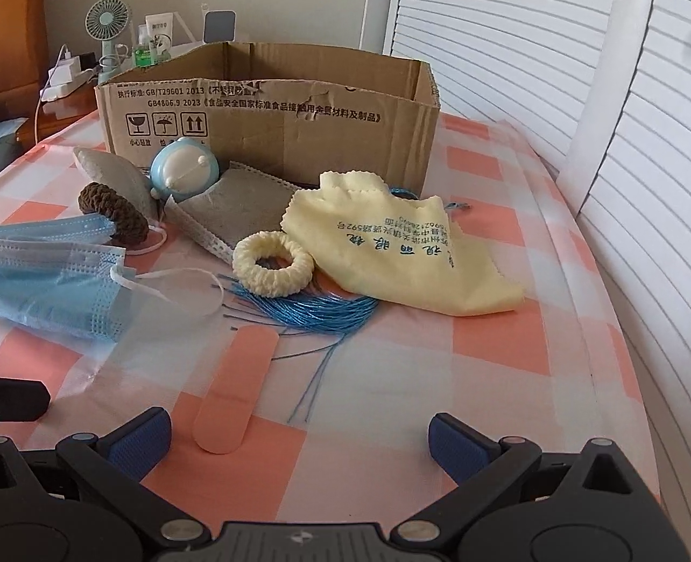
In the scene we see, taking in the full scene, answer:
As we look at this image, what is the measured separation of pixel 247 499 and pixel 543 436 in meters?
0.128

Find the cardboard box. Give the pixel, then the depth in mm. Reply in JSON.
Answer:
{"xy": [272, 112], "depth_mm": 243}

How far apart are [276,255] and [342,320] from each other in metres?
0.055

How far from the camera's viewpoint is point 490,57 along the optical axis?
545 mm

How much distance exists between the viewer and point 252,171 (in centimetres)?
26.8

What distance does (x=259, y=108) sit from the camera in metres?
0.242

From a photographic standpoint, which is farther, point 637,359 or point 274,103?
point 637,359

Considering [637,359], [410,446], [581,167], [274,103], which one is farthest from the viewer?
[581,167]

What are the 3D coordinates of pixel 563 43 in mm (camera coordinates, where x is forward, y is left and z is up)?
(387, -281, 304)

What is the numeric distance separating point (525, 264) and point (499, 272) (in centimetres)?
2.7

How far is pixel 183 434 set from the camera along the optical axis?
0.445 ft

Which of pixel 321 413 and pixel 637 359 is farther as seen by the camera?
pixel 637 359

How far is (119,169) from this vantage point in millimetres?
225

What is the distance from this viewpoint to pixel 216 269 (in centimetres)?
20.8

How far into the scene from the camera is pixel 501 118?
1.798ft

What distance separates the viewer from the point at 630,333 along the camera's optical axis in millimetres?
313

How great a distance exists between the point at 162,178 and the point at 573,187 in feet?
1.289

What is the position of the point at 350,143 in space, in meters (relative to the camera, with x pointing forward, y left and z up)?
(0.251, -0.004, 0.089)
